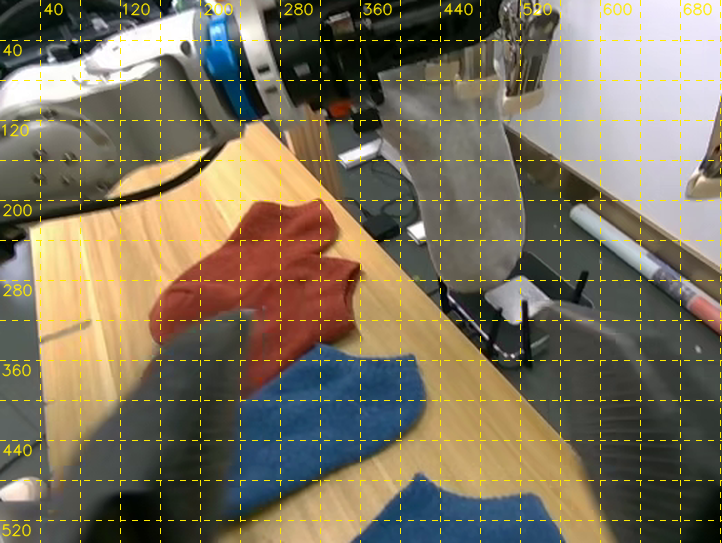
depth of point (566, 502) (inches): 12
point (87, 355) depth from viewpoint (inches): 17
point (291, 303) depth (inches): 17
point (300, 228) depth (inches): 20
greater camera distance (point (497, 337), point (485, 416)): point (497, 337)
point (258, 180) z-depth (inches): 23
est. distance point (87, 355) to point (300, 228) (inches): 8
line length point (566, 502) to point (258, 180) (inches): 17
